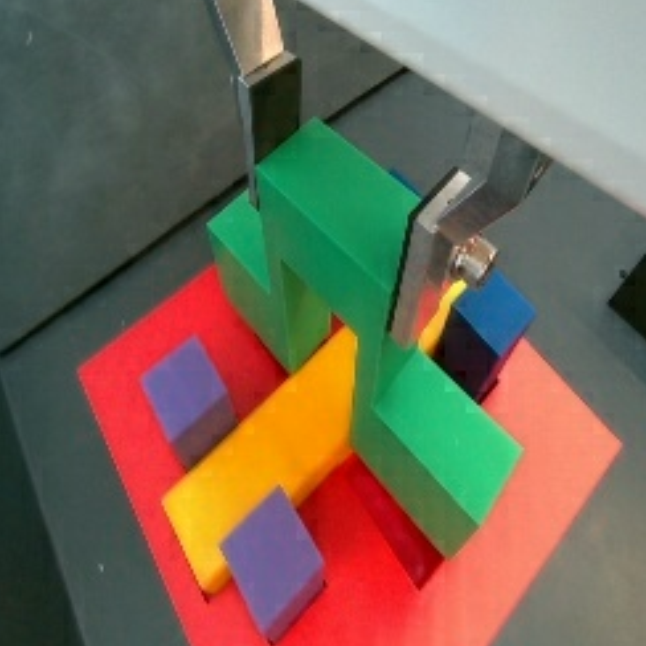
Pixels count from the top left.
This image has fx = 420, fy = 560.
<question>What's the distance to the spot at pixel column 242, row 70 from the camera position in meters? Format: JSON</question>
<answer>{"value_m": 0.140}</answer>
<question>Guess how far the spot at pixel column 263, row 324 is from the lens. (in meters) Format: JSON</question>
<answer>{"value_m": 0.231}</answer>
<question>Say whether the spot at pixel column 274, row 557 is located less than 0.09 meters from the camera that shot this. Format: JSON</question>
<answer>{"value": false}</answer>
<question>Work out how far the spot at pixel column 199, row 263 is from the camera's viewpoint. (in meters) Format: JSON</question>
<answer>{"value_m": 0.354}</answer>
<question>What distance is there between the spot at pixel column 263, row 324 and the spot at pixel column 356, row 634 in meters? Format: JSON</question>
<answer>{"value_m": 0.126}</answer>
<question>Is the spot at pixel column 356, row 634 farther from the camera than the spot at pixel column 274, row 149, or is it the other way around? Format: JSON</question>
<answer>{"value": "spot at pixel column 356, row 634"}</answer>
<question>Tell me the distance between the camera and the spot at pixel column 618, row 642. (in meters) Format: JSON</question>
<answer>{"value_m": 0.243}</answer>
